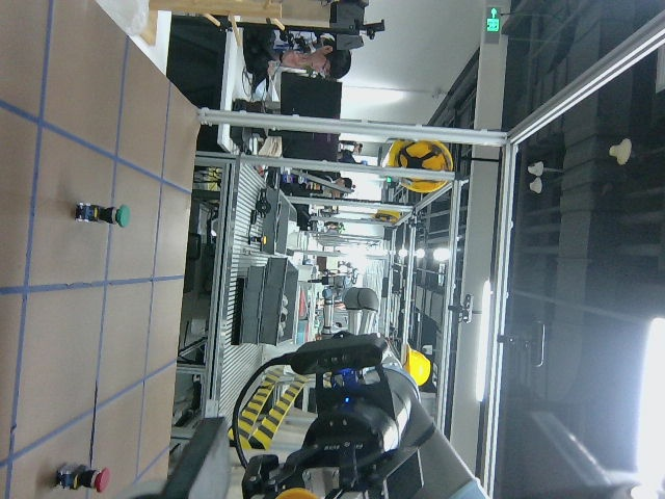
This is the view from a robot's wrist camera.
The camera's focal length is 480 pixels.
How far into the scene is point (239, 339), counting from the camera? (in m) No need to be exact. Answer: The depth is 2.24 m.
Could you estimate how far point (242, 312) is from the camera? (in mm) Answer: The camera is 2259 mm from point (242, 312).
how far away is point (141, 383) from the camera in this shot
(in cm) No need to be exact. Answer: Roughly 115 cm.
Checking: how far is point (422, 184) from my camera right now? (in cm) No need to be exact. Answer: I'd estimate 218 cm.
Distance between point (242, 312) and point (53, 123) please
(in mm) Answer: Straight line: 1607 mm.
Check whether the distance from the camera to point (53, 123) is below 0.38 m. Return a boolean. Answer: false
